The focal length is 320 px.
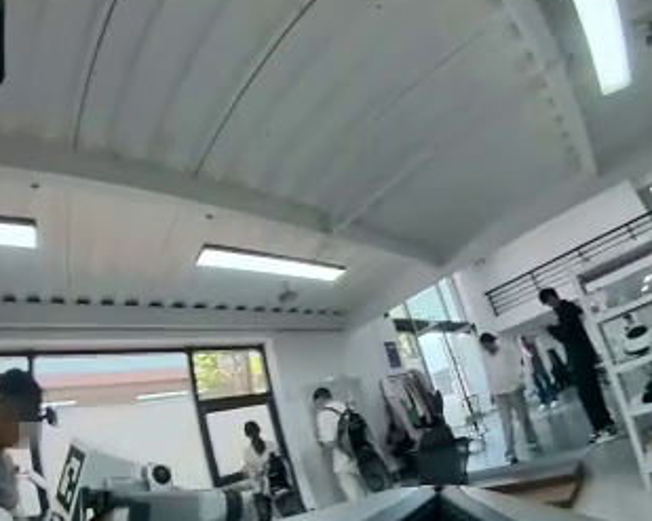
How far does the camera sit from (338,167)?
2295 mm

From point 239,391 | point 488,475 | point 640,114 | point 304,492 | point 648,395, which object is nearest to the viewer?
point 648,395

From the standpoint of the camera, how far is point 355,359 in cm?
468.8

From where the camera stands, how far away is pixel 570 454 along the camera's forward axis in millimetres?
2070

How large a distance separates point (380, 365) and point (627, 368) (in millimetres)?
3768

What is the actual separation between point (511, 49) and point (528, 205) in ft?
6.035

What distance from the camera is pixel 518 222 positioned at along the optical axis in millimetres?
2949

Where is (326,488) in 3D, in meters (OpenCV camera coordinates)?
(-0.171, 2.648, 3.241)

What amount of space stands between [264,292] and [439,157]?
7.781ft

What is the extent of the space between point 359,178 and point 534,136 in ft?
4.627

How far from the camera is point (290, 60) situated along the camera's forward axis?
1.580 m

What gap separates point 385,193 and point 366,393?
3.094 meters

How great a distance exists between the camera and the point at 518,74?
1661 mm

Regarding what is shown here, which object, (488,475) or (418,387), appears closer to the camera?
(488,475)

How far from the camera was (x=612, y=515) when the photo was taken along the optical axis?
1.099m

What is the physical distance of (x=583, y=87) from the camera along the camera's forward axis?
1.677 m

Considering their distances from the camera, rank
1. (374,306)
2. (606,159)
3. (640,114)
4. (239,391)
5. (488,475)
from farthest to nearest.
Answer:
(374,306), (239,391), (488,475), (606,159), (640,114)

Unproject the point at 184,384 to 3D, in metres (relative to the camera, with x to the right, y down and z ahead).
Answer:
(-1.646, 1.295, 3.475)

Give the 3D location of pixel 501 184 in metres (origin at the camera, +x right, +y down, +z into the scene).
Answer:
(1.534, -0.767, 2.629)

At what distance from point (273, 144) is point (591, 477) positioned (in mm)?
3784

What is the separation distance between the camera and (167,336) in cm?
349.3

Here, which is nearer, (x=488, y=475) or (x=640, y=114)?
(x=640, y=114)

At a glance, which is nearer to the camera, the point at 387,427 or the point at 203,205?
the point at 203,205
